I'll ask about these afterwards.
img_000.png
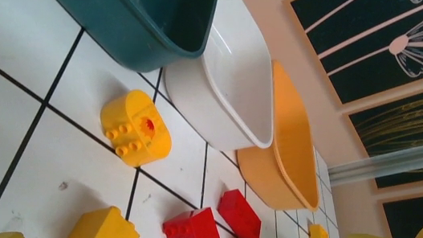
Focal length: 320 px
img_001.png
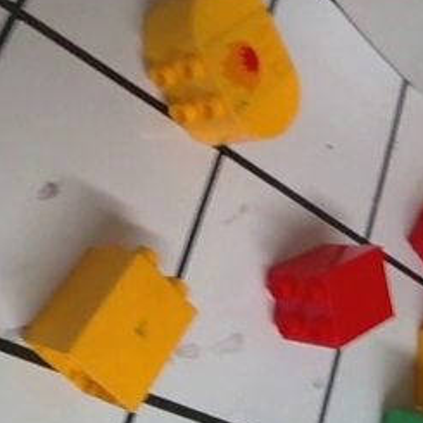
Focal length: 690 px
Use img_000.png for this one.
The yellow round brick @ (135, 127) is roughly 4.9 cm across.
